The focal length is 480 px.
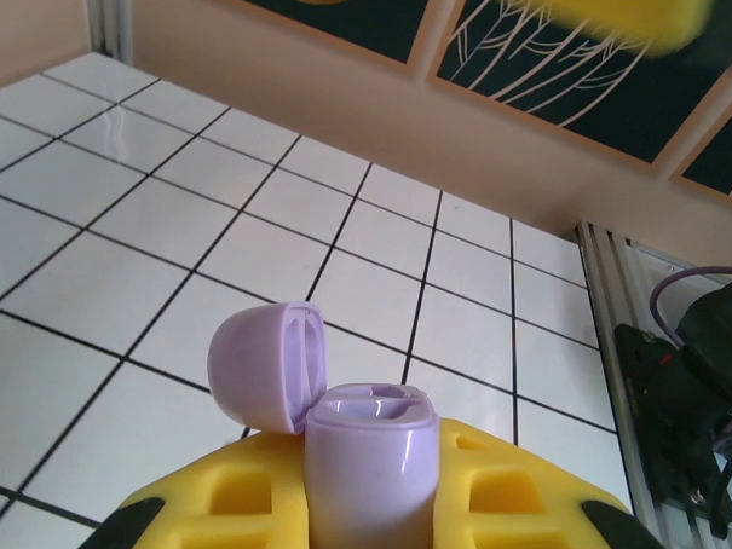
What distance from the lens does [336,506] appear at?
2.48 inches

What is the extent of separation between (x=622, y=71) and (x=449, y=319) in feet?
1.25

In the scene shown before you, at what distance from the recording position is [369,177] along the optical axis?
23.79 inches

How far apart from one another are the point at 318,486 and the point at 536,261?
0.56 meters

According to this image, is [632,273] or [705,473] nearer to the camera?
[705,473]

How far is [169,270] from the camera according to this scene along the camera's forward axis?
0.40m

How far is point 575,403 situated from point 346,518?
42.8 cm

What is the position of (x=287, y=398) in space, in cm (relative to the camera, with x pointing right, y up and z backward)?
(-1.2, -1.9, -7.4)

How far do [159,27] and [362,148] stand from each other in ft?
1.08

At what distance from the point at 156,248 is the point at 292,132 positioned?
28.0 centimetres

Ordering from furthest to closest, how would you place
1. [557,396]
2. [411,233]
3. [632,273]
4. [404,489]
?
[632,273], [411,233], [557,396], [404,489]

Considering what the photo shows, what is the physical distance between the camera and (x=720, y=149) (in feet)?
1.96

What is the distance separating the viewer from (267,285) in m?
0.42

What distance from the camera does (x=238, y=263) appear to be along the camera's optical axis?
1.422 feet

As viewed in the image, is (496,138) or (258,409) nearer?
(258,409)

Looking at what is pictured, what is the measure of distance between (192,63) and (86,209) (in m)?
0.35

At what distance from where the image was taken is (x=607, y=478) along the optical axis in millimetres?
384

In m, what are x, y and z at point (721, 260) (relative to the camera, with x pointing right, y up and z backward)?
(0.513, 0.020, -0.684)

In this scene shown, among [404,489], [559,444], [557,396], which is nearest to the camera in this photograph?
[404,489]

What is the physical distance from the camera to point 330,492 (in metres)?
0.06

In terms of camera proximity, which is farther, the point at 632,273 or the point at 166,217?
the point at 632,273

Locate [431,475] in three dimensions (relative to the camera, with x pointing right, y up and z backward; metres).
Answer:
(0.009, -0.028, -0.065)

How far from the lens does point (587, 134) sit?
2.040ft
